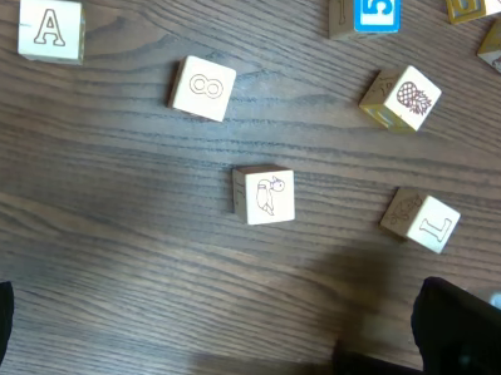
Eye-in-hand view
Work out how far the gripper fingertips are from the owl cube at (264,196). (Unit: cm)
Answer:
14.9 cm
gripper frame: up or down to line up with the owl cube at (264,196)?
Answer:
down
